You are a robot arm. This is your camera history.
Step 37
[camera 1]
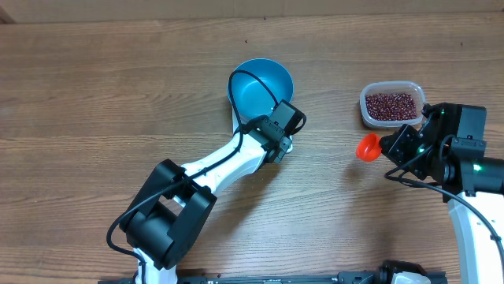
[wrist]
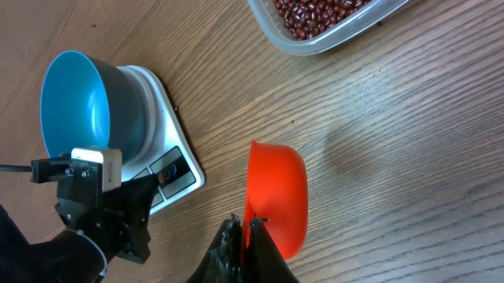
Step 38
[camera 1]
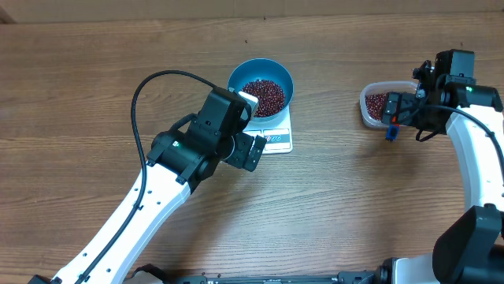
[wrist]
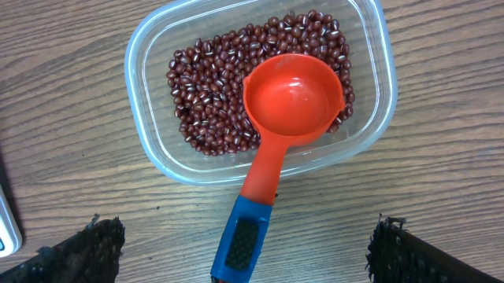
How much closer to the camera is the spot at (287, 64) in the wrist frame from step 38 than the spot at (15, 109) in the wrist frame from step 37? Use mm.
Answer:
474 millimetres.
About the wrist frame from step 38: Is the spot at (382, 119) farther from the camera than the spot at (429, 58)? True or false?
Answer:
False.
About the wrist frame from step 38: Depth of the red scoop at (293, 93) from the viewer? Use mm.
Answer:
186 millimetres.
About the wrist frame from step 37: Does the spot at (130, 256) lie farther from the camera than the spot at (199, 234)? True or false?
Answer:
False.
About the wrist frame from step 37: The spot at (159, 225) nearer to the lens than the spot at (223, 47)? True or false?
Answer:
False.
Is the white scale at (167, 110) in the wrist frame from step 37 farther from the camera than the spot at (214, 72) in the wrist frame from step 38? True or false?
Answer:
True.
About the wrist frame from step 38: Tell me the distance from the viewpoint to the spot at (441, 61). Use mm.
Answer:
210 millimetres.
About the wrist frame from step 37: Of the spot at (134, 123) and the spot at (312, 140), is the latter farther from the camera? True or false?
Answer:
False.
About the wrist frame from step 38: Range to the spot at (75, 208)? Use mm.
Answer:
247 millimetres.
